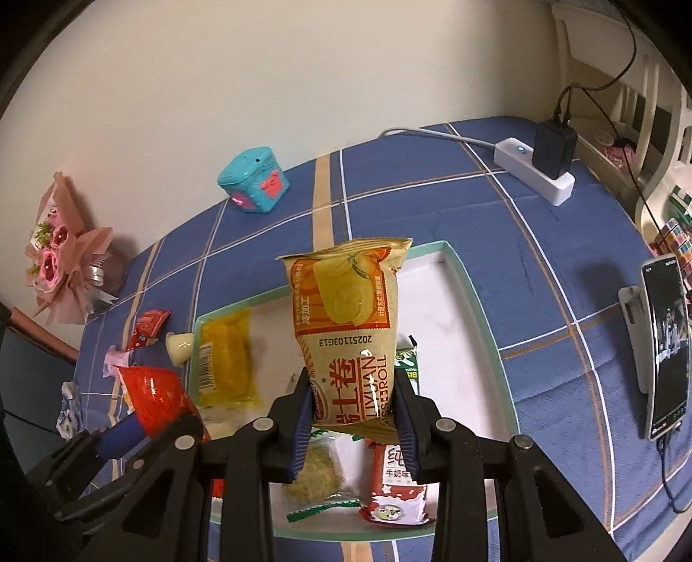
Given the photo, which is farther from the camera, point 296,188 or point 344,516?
point 296,188

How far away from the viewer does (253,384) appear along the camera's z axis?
0.804 feet

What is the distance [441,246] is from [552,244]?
13.3 cm

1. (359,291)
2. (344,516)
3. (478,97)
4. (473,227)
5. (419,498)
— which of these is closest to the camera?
(359,291)

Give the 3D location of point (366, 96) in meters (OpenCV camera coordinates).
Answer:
(0.025, -0.335, 0.332)

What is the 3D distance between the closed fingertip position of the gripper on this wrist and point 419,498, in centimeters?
10.8

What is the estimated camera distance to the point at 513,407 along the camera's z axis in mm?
148

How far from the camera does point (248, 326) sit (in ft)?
0.919

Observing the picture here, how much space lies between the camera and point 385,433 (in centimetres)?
10.6

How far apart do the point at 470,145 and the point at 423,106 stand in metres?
0.112

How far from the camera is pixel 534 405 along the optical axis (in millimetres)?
165

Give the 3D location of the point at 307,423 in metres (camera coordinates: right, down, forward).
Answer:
(-0.016, 0.045, 0.093)

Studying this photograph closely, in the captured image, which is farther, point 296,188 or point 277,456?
point 296,188

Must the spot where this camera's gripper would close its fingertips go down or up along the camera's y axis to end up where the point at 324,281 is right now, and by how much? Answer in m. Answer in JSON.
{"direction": "up", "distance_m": 0.046}

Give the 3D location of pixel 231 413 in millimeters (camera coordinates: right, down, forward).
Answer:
(-111, 102, 217)

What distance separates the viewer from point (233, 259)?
35.1cm

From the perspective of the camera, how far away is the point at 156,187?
1.317ft

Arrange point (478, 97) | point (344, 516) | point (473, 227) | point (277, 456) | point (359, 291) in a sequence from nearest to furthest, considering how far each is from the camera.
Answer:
point (277, 456) → point (359, 291) → point (344, 516) → point (473, 227) → point (478, 97)

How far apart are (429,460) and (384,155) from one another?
0.405 metres

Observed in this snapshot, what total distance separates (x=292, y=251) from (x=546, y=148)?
0.335m

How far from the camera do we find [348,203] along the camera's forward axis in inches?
12.83

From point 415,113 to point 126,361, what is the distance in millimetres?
647

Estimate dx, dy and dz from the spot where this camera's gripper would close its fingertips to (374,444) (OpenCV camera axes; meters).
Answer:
(0.016, 0.065, 0.044)

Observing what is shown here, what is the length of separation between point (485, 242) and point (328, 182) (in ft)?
0.792

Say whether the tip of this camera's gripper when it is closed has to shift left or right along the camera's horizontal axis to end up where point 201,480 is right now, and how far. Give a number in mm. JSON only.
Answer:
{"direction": "left", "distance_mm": 47}

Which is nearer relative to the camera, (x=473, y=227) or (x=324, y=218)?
(x=473, y=227)

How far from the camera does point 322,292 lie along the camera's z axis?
4.30 inches
